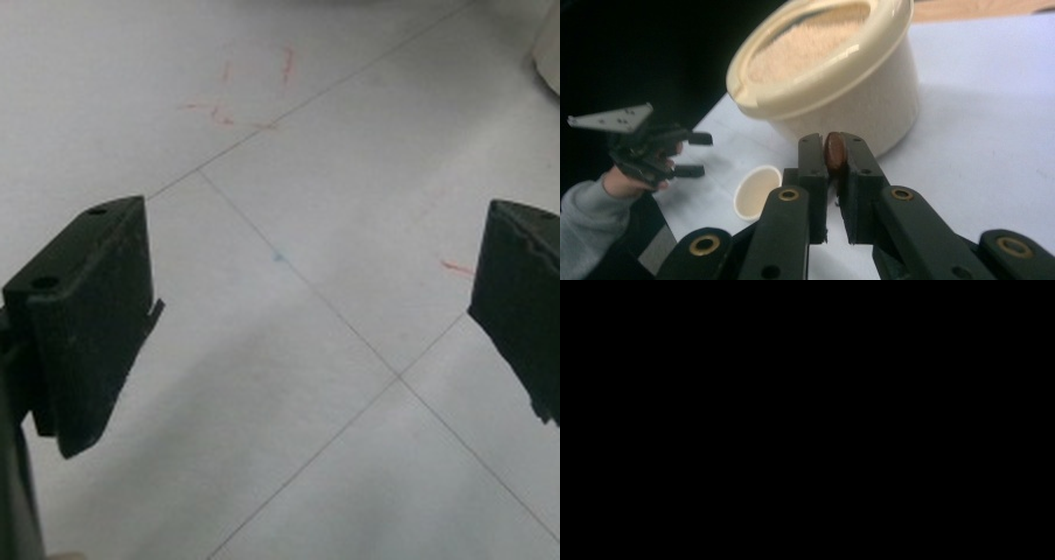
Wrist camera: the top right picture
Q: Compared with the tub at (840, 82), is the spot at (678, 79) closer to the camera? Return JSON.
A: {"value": false}
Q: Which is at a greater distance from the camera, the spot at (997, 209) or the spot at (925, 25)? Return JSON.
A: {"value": "spot at (925, 25)"}
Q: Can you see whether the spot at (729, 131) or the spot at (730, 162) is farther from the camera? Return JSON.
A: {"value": "spot at (729, 131)"}
